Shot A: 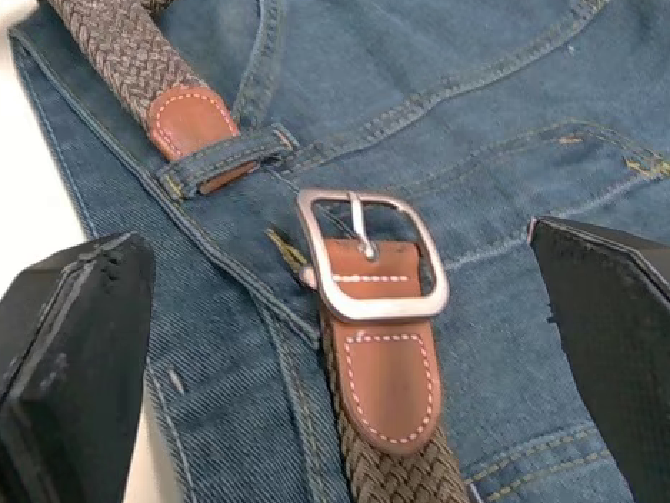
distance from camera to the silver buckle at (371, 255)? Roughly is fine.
~6 in

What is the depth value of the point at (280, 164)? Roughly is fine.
~8 in

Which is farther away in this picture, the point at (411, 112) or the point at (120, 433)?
The point at (411, 112)

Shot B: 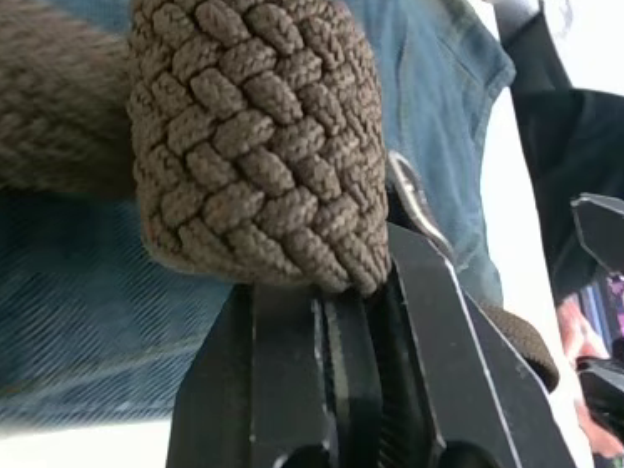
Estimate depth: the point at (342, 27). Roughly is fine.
~3 in

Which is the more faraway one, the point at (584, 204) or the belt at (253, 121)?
The point at (584, 204)

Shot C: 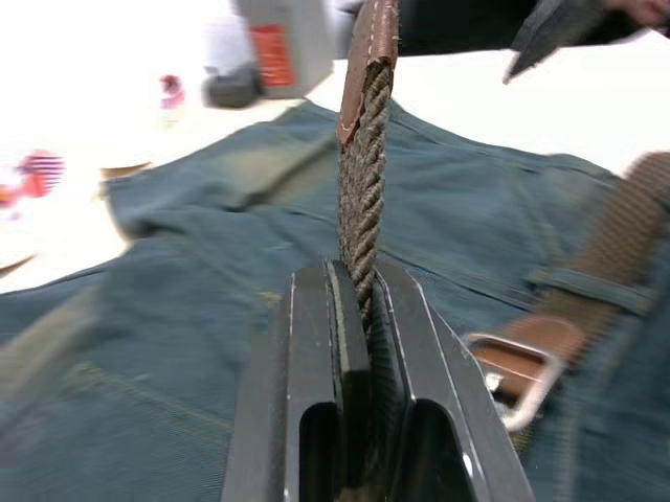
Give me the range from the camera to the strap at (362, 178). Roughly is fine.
~3 in

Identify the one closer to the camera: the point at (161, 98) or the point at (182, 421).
The point at (182, 421)

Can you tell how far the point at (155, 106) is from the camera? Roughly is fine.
~22 in

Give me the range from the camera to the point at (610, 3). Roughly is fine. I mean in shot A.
~11 in

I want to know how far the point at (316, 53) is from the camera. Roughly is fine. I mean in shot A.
~10 in

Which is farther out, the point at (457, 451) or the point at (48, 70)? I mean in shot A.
The point at (48, 70)

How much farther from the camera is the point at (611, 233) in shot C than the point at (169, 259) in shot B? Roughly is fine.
6 in

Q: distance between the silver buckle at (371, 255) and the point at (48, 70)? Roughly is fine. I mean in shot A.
~6 in

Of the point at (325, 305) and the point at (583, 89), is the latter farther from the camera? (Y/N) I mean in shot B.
Y

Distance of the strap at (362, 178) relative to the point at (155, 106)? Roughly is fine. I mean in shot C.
~22 in

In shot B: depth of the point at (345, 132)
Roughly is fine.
~3 in

